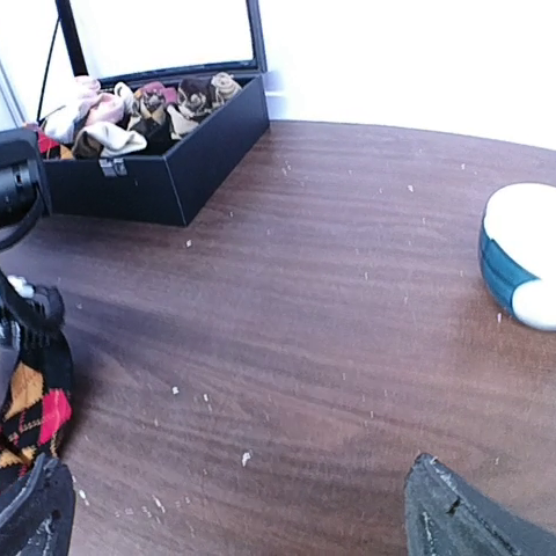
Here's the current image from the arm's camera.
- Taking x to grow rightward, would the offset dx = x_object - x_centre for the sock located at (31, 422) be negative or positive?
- negative
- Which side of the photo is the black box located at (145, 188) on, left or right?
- left
